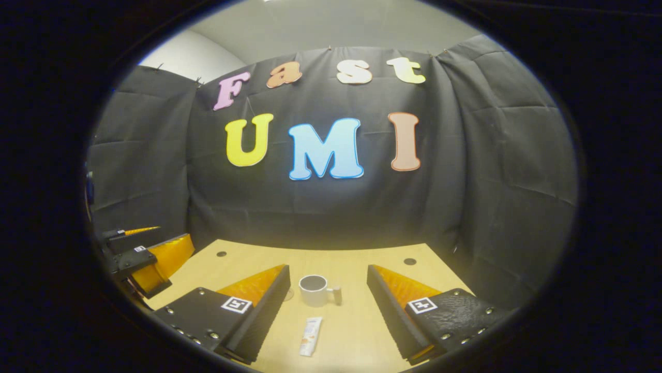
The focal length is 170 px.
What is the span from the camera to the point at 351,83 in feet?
2.33

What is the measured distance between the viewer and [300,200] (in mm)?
760

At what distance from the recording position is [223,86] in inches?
29.14

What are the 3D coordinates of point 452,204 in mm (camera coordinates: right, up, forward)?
(618, -79, 684)

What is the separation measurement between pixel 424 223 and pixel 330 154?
0.61 m

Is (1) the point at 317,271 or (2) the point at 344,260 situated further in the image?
(2) the point at 344,260

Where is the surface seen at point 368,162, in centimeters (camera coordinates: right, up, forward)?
(16.4, 14.4, 72.1)

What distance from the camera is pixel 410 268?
535mm

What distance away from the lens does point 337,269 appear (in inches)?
22.81

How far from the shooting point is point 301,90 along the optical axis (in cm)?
73.3

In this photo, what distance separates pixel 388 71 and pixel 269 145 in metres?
0.83

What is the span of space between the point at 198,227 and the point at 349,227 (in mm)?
987

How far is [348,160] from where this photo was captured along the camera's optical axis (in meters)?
0.73

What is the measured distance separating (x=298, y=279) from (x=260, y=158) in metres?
0.65

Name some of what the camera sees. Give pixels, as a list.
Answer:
- white cup (315, 289)
- desk (351, 332)
- white toothpaste tube (310, 329)

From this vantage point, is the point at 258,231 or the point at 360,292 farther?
the point at 258,231

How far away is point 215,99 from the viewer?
743mm

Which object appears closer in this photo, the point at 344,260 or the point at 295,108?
the point at 344,260
